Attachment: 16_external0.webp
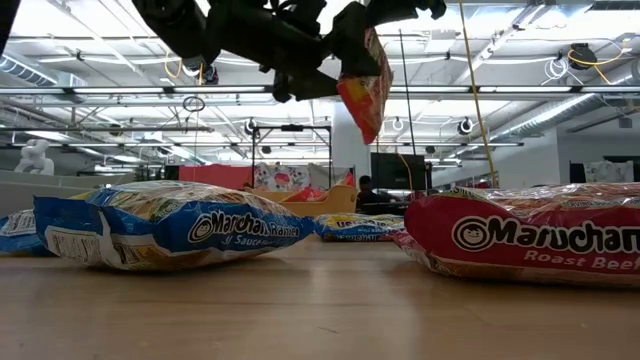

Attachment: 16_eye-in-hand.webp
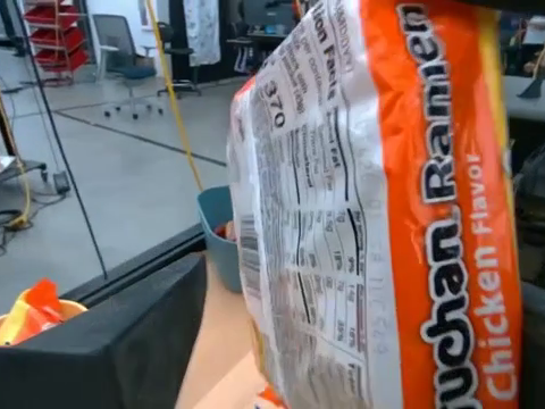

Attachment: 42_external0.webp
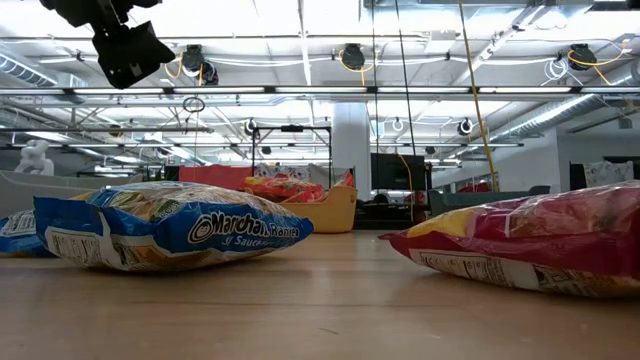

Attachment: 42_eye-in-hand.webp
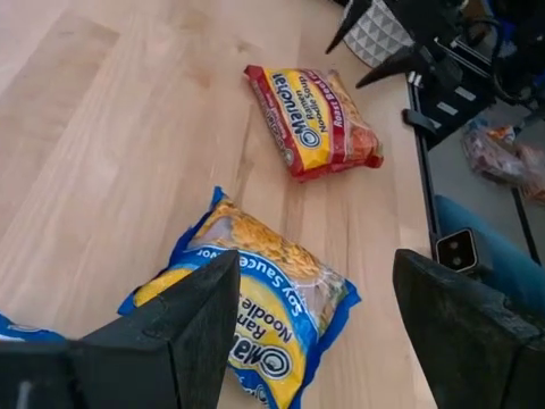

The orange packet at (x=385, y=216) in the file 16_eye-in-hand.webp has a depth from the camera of 0.06m.
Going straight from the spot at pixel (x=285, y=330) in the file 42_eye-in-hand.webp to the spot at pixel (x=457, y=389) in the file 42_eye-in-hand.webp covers 0.17m.
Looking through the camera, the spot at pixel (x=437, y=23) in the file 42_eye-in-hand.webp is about 0.32m away.
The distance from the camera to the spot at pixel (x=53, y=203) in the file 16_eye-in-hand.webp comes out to 2.50m.
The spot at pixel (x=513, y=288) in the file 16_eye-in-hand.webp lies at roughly 0.06m from the camera.
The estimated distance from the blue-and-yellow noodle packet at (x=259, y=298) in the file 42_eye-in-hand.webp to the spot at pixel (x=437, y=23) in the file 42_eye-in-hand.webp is 0.28m.
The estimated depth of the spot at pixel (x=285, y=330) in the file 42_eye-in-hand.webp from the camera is 0.23m.
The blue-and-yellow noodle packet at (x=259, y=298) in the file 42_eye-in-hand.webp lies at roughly 0.23m from the camera.
